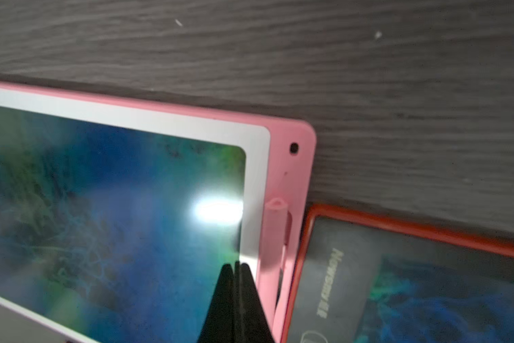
The separation between the fingertips and the red tablet @ (394, 282) measures 59 millimetres.
